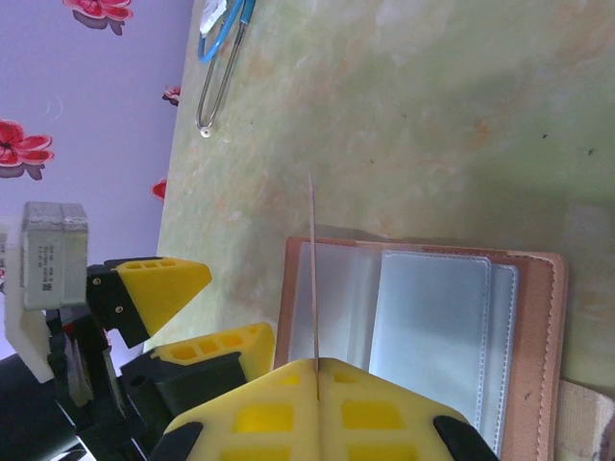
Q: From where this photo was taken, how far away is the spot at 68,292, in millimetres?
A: ~165 millimetres.
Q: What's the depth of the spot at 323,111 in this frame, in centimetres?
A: ~26.0 centimetres.
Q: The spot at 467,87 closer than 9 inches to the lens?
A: Yep.
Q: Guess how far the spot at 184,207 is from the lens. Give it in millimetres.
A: ~503 millimetres.
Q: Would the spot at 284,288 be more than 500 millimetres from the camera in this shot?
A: Nope.
